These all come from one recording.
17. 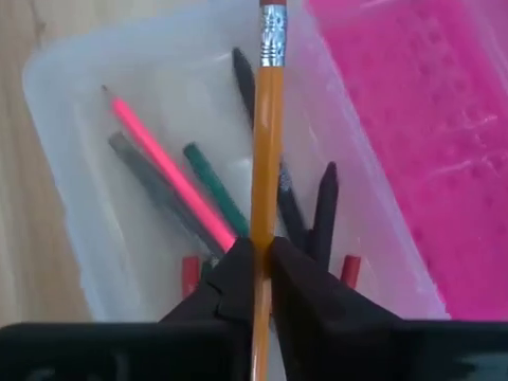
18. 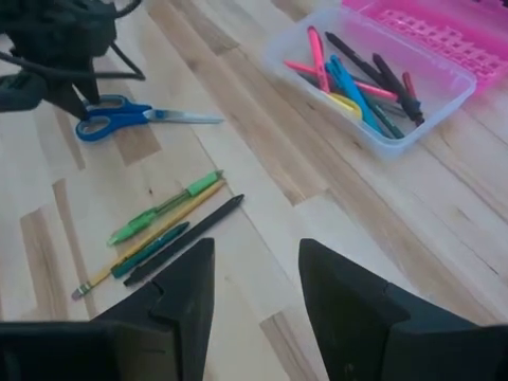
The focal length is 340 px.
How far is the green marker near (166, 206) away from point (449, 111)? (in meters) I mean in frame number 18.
Estimated: 0.309 meters.

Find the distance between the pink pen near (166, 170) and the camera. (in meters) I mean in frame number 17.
The camera is 0.168 meters from the pink pen near (166, 170).

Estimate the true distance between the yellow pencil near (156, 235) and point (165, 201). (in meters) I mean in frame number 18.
Roughly 0.041 meters in a straight line.

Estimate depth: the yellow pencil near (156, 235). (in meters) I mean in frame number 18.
Roughly 0.345 meters from the viewpoint.

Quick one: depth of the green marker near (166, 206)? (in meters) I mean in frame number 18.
Maybe 0.360 meters.

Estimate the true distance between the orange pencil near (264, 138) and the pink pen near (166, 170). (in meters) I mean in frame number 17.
Roughly 0.085 meters.

